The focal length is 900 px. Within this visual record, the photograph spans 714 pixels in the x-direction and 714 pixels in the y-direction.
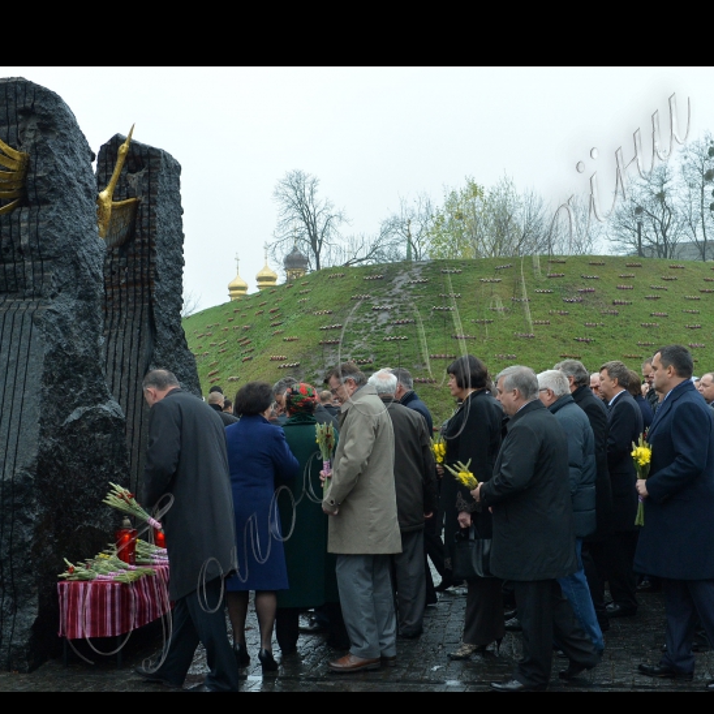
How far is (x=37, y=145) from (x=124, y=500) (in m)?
2.68

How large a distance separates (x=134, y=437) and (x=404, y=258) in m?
29.4

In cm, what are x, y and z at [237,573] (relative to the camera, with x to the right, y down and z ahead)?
(-77, 140, 579)

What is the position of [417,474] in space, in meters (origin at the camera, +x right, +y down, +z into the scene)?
(0.46, 0.89, 6.76)

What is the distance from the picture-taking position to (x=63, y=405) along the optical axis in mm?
6469

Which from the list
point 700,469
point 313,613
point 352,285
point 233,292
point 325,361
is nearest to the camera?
point 700,469

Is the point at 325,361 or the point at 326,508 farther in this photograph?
the point at 325,361

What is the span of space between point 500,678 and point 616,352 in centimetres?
2566

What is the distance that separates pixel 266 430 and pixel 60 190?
2445 millimetres

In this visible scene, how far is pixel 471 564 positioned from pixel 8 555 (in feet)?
10.2

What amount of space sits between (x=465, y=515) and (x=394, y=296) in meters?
28.1

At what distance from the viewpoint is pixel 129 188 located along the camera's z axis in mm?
9663

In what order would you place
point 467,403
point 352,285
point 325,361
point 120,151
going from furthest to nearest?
point 352,285, point 325,361, point 120,151, point 467,403

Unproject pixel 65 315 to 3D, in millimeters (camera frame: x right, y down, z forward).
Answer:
(-2125, -298, 6635)

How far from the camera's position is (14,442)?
6238 mm

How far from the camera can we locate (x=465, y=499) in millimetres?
5849

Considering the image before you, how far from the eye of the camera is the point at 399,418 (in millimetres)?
6750

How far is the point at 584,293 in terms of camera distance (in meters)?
34.8

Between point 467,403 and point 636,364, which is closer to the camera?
point 467,403

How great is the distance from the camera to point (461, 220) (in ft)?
89.3

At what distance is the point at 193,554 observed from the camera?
5.17 m

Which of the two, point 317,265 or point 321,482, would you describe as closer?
point 321,482

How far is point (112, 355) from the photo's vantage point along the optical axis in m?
9.56
